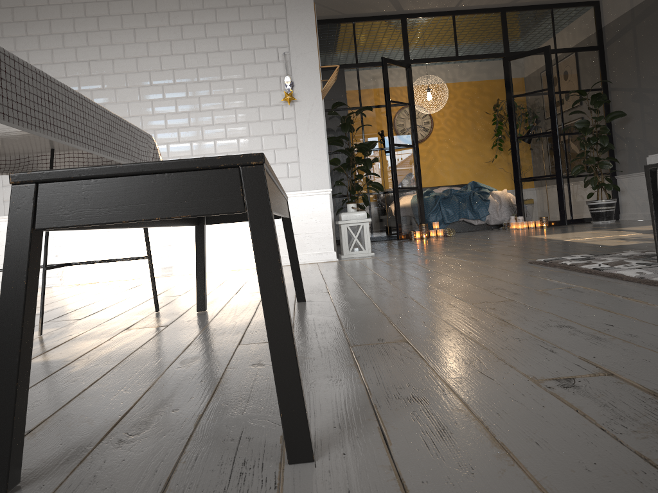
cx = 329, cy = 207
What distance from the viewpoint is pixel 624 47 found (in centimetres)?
724

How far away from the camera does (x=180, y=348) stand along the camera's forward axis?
1684mm

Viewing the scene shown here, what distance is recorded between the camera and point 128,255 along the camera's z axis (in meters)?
4.61

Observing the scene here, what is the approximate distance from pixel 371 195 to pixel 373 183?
1.65 feet

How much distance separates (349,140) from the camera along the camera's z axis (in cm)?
696

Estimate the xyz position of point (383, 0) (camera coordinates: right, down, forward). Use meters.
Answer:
(0.68, -2.57, 7.07)

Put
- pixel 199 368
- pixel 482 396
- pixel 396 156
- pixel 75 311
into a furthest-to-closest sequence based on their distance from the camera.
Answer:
pixel 396 156 → pixel 75 311 → pixel 199 368 → pixel 482 396

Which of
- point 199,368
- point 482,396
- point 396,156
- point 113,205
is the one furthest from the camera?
point 396,156

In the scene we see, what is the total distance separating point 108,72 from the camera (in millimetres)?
4616

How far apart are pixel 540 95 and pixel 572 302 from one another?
6062 mm

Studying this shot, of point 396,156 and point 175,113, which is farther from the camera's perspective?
point 396,156

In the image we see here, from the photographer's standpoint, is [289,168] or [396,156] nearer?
[289,168]

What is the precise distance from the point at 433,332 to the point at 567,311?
0.47 meters

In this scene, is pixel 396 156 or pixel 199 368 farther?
pixel 396 156

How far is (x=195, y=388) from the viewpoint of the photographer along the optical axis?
1.25 meters

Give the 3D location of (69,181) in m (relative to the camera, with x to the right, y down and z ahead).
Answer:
(-0.40, -0.04, 0.87)

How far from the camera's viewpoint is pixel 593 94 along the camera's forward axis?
7.70 meters

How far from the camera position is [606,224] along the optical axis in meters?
6.68

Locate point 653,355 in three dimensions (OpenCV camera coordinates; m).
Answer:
(0.68, 0.31, 1.19)

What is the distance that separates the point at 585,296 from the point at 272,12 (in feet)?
11.8

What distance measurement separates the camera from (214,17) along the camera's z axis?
467 cm

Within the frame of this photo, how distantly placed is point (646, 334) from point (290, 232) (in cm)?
139

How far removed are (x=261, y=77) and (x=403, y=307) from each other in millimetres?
3079
